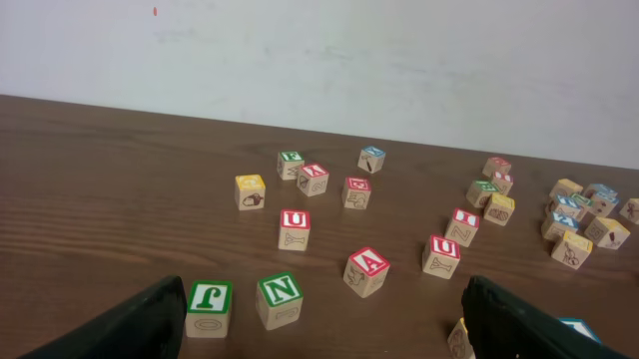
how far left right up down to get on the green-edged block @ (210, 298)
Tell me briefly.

Go 0.083 meters to the left and 0.115 meters down.

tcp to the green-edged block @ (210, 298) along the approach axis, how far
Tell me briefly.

0.108 meters.

